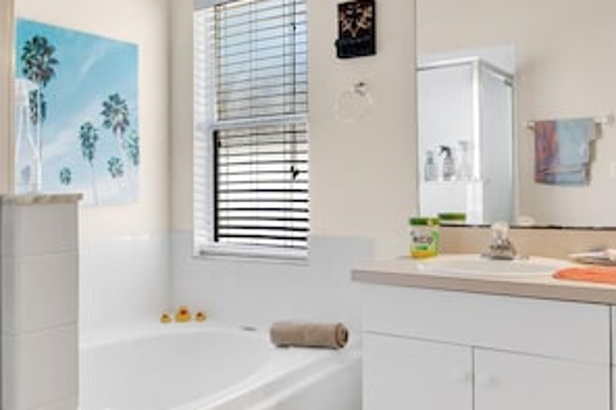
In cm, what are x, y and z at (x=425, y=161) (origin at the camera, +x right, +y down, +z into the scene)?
(48, -18, 271)

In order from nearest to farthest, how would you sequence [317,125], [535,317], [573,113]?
[535,317] < [573,113] < [317,125]

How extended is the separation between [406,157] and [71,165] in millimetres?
1459

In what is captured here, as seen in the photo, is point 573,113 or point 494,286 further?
point 573,113

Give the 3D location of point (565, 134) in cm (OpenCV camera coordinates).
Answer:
(92, -26, 240)

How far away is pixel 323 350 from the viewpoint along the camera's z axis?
2.66 meters

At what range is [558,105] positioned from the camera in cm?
241

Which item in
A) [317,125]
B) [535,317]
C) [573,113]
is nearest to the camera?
[535,317]

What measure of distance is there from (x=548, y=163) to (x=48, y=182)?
1.98 metres

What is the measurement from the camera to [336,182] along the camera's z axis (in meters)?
2.96

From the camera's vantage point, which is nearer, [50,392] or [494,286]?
[50,392]

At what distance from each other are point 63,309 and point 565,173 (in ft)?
6.02

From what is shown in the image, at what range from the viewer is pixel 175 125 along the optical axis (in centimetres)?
339

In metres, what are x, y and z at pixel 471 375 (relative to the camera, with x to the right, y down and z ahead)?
(0.48, 0.51, 1.97)

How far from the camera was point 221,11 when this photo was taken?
3.32m

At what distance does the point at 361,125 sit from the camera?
2891 millimetres

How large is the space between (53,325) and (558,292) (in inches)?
52.5

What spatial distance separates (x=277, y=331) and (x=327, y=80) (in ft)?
3.81

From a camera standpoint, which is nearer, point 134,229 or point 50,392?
point 50,392

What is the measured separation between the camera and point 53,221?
129cm

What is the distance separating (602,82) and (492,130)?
0.41 meters

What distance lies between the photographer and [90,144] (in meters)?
2.86

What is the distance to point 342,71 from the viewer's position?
115 inches
